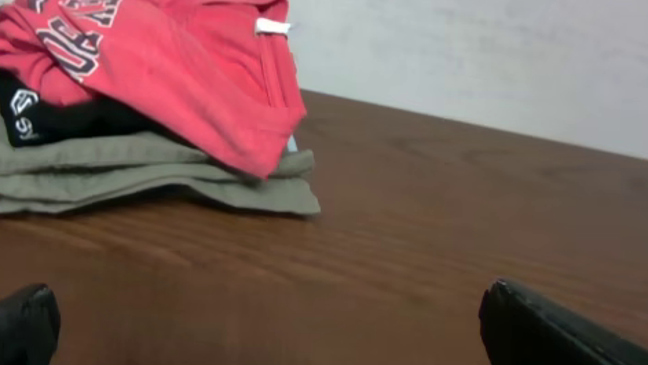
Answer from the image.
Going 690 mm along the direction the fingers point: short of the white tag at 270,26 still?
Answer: No
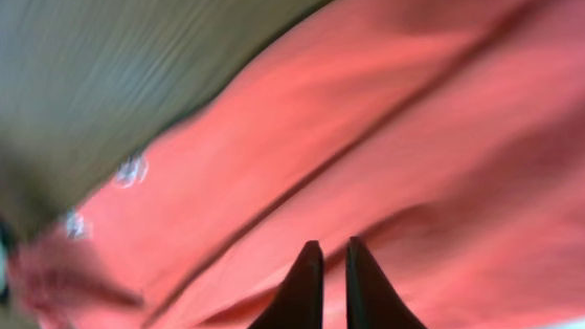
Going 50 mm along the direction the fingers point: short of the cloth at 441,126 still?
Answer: Yes
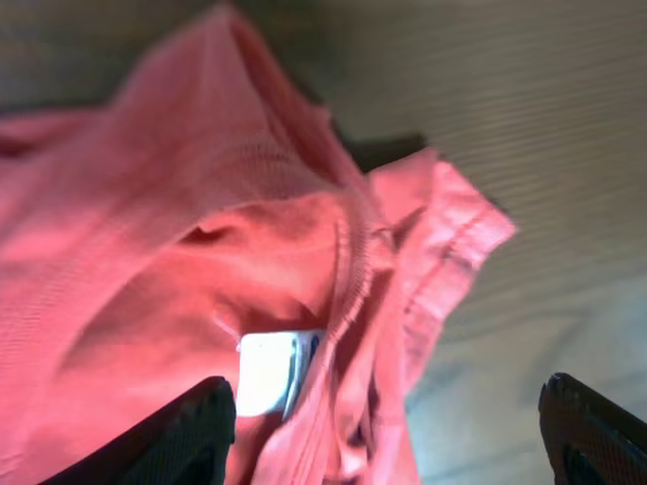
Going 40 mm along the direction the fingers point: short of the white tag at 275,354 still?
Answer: Yes
